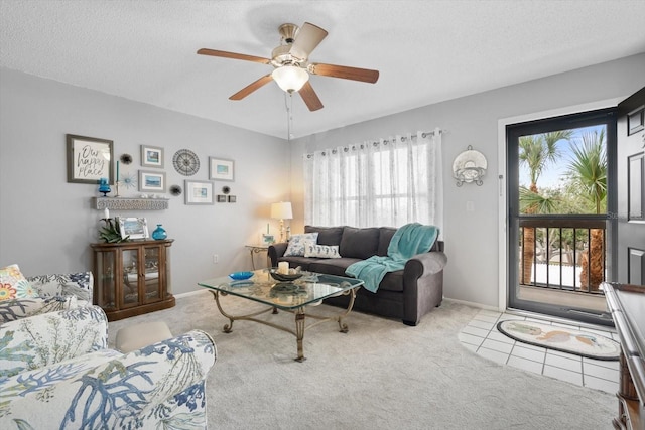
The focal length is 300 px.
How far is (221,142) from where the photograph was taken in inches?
179

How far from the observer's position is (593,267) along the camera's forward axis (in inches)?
137

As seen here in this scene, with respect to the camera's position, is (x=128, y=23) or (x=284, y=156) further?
(x=284, y=156)

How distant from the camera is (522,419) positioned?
160 centimetres

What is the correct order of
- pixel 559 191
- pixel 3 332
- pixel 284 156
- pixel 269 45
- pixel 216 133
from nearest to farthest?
1. pixel 3 332
2. pixel 269 45
3. pixel 559 191
4. pixel 216 133
5. pixel 284 156

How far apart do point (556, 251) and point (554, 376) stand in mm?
2444

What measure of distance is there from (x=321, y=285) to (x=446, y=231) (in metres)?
1.99

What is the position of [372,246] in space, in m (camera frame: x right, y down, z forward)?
(0.67, 0.42, 3.96)

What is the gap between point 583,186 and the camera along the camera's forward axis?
122 inches

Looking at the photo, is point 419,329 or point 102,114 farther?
point 102,114

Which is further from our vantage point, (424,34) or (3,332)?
(424,34)

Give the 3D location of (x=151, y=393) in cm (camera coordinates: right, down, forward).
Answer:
(-45, 47, 78)

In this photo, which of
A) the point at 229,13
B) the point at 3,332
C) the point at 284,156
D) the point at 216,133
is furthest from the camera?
the point at 284,156

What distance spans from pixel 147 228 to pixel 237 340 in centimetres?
204

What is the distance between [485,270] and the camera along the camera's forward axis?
3.46 metres

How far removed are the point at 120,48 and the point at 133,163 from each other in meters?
1.53

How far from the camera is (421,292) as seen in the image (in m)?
2.98

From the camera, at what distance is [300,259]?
3977 millimetres

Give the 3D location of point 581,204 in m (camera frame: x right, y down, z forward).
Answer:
(2.70, -0.11, 3.09)

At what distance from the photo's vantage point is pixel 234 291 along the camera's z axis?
2514 mm

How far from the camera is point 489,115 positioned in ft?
11.3

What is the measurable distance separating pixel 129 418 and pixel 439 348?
2.26m

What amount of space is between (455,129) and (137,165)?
3.99 m
